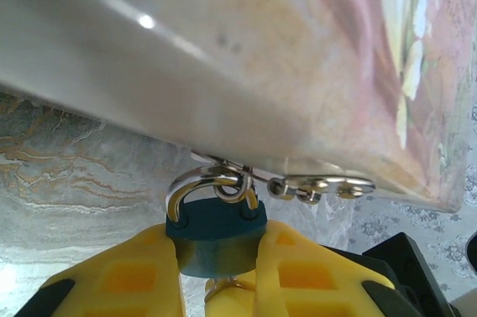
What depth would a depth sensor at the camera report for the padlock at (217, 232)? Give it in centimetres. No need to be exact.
8 cm
